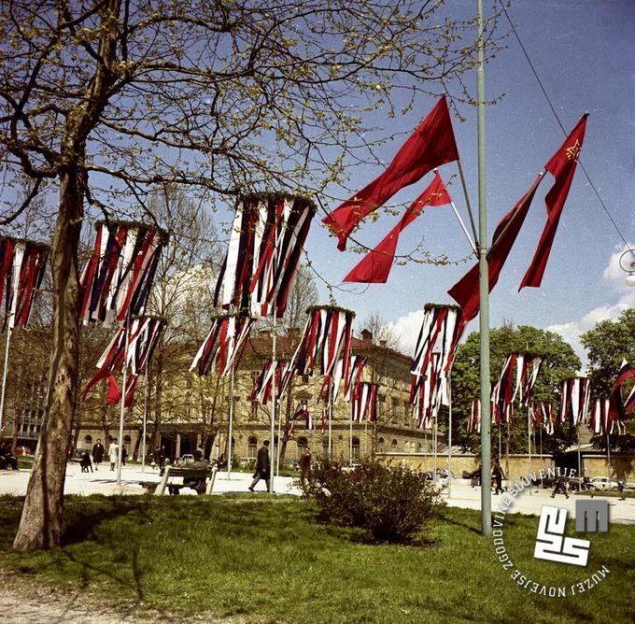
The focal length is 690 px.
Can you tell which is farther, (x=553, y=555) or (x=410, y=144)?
(x=410, y=144)

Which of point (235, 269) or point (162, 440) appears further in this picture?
point (162, 440)

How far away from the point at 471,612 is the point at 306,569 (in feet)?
7.94

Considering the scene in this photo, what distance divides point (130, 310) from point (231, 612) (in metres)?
14.9

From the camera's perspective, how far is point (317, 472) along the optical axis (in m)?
13.7

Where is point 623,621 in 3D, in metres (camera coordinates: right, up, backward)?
(2.88, -2.92, -6.50)

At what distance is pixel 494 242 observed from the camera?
12758mm

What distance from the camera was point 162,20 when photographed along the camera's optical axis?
9.14m

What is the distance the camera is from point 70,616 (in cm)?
620

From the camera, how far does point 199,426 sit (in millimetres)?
56062

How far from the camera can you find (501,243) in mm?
12695

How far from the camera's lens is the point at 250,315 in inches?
671

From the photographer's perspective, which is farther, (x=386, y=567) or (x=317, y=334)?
(x=317, y=334)

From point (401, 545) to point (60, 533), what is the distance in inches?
198

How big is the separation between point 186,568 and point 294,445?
65.8 meters

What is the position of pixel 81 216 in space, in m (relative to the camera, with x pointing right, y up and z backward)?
(-3.47, 1.41, -10.13)

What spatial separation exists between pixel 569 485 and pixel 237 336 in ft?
72.7

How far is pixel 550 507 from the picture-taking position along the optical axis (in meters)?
9.16

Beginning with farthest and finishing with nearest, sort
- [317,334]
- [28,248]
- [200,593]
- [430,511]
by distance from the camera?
[317,334]
[28,248]
[430,511]
[200,593]

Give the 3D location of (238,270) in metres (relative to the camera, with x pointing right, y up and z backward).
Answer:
(-1.73, 0.91, -15.12)

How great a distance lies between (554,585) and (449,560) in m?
1.80

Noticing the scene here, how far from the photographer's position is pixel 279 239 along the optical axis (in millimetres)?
14469

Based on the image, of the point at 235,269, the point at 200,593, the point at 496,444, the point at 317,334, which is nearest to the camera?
the point at 200,593
